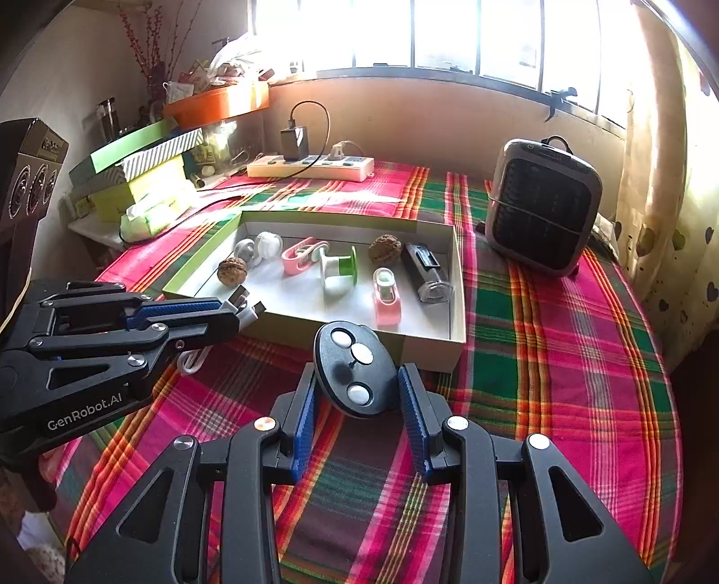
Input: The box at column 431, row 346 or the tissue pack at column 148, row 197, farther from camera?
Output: the tissue pack
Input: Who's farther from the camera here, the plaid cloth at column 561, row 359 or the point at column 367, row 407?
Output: the plaid cloth at column 561, row 359
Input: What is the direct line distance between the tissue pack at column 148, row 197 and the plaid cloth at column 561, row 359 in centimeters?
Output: 57.3 cm
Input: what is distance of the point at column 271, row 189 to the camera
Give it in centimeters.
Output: 43.2 cm
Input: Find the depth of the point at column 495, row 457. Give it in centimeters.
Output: 6.3 cm
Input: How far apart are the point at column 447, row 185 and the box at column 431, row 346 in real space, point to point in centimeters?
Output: 37.5 cm
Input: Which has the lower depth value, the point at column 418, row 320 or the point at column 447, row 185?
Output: the point at column 418, row 320
